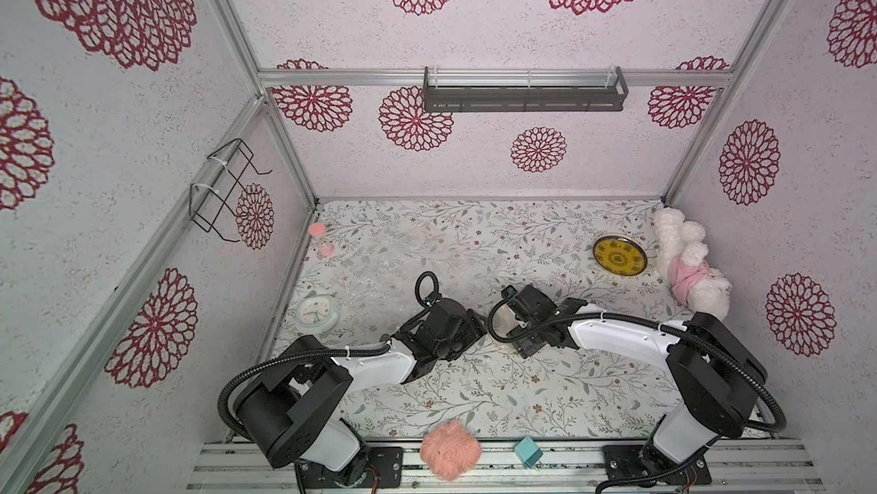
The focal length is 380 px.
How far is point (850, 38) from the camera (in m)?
0.68
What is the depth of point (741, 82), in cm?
94.1
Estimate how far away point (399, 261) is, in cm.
107.3
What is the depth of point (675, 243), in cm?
99.7
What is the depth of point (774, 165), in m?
0.86
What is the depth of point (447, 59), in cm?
92.7
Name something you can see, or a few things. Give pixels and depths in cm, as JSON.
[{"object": "teal small cube", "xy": [528, 451], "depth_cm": 76.0}, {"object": "aluminium front rail frame", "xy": [226, 466], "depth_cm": 77.1}, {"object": "white round clock", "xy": [318, 313], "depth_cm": 94.5}, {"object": "pink fluffy ball", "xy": [451, 450], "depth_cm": 72.3}, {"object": "small pink cup", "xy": [326, 249], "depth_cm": 108.3}, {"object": "white plush poodle pink shirt", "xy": [683, 251], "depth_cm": 93.8}]
